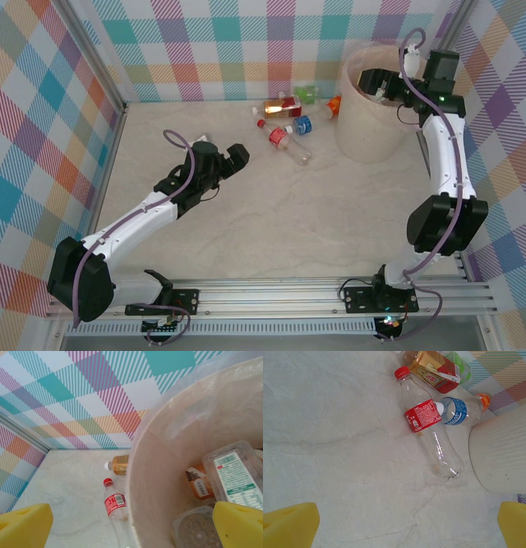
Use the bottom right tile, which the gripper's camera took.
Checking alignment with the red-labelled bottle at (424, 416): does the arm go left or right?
right
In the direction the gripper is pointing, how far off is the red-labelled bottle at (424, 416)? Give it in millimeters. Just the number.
254
